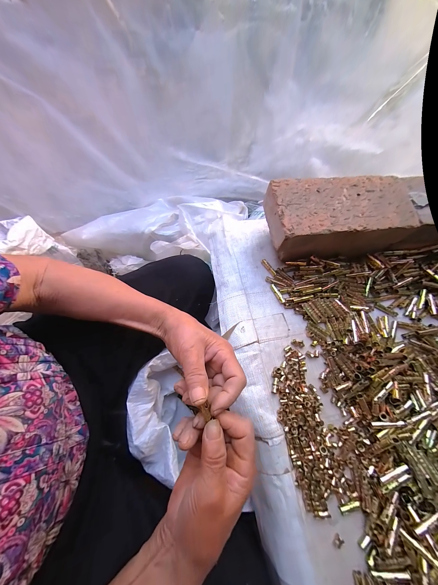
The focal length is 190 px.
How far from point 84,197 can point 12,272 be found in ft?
1.392

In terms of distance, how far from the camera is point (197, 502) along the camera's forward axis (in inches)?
6.44

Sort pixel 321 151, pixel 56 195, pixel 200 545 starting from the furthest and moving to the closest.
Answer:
1. pixel 56 195
2. pixel 321 151
3. pixel 200 545

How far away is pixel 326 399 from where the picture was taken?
0.974ft

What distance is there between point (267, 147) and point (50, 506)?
632mm

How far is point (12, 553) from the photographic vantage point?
0.158 metres

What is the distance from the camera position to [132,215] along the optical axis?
2.084 feet

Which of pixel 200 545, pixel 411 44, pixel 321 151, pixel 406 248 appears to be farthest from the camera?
pixel 321 151

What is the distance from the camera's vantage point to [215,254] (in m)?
0.389

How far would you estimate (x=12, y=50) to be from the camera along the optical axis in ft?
0.786

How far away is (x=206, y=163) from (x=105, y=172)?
24.2cm

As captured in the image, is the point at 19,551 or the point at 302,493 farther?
the point at 302,493

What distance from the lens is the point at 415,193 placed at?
33.6 cm

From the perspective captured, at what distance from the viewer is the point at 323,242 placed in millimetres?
320

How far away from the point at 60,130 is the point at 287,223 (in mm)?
437

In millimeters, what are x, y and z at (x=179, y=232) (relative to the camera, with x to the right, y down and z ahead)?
(-122, -185, 588)

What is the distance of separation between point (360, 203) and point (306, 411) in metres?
0.342

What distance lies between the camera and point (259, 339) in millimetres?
322

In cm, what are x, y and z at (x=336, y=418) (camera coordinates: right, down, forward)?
(17.6, 18.8, 28.6)

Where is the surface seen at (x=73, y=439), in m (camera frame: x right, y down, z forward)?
(-0.192, 0.195, 0.253)

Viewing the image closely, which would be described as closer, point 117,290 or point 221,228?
point 117,290

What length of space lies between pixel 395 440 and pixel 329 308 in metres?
0.196
